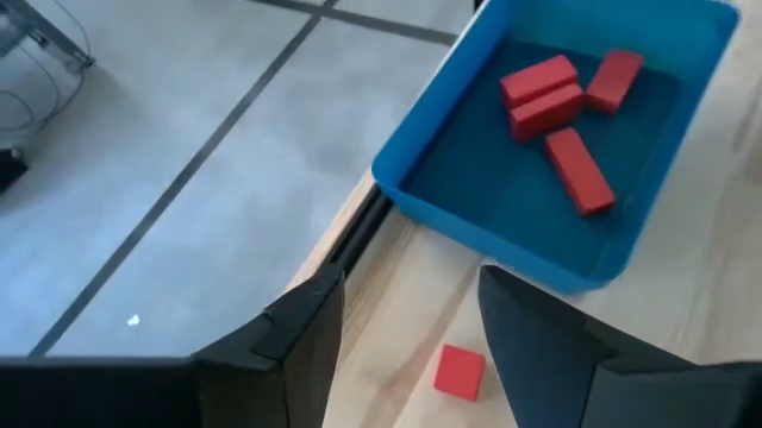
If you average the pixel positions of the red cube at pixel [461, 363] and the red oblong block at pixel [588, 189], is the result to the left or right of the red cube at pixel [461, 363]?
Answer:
right
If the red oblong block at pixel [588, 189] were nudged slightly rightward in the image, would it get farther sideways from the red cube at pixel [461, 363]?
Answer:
yes
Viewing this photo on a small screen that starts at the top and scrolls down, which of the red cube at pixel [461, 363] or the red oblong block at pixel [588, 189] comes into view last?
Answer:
the red cube
